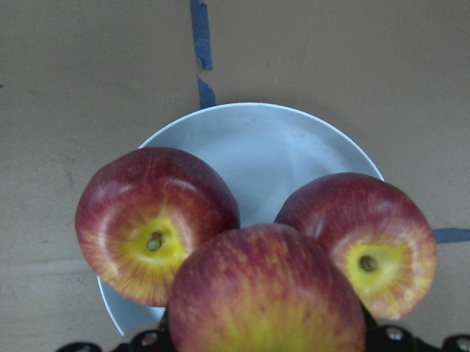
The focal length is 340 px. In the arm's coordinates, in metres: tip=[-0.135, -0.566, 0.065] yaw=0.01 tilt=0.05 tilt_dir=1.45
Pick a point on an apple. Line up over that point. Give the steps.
Apple: at (157, 202)
Going straight down, the gripper lands at: (254, 256)
Offset right in the image ≈ -0.046 m
Offset up in the image ≈ 0.048 m
Image right, in the arm's axes = (cos(yaw), sin(yaw)) = (cos(0.01), sin(0.01)) = (1.000, 0.010)
Image up, in the arm's axes = (-sin(yaw), cos(yaw)) = (-0.010, 1.000)
Move = offset right * image right + offset up * image up = -0.046 * (1.000, 0.010) + 0.048 * (-0.010, 1.000) = (-0.046, 0.048) m
New position = tip + move = (-0.135, -0.566) + (-0.046, 0.048) = (-0.181, -0.518) m
Distance to move = sqrt((-0.046)^2 + 0.048^2) = 0.066 m
Lined up to begin with (within 0.02 m)? 0.066 >= 0.02, so no
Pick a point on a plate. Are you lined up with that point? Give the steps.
Plate: at (266, 148)
Going straight down, the gripper lands at: (254, 256)
Offset right in the image ≈ 0.009 m
Offset up in the image ≈ 0.072 m
Image right, in the arm's axes = (cos(yaw), sin(yaw)) = (cos(0.01), sin(0.01)) = (1.000, 0.010)
Image up, in the arm's axes = (-sin(yaw), cos(yaw)) = (-0.010, 1.000)
Move = offset right * image right + offset up * image up = 0.009 * (1.000, 0.010) + 0.072 * (-0.010, 1.000) = (0.008, 0.072) m
New position = tip + move = (-0.135, -0.566) + (0.008, 0.072) = (-0.127, -0.494) m
Distance to move = sqrt(0.008^2 + 0.072^2) = 0.072 m
Lined up (within 0.02 m)? 0.072 >= 0.02, so no
